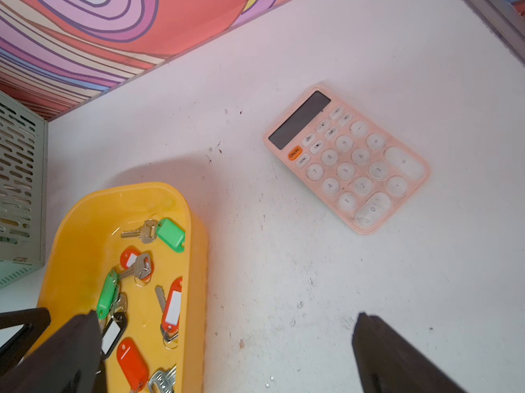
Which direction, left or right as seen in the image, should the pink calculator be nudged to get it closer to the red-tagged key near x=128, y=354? left
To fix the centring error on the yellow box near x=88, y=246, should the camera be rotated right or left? left
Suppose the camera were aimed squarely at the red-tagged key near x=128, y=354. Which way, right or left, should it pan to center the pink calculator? right
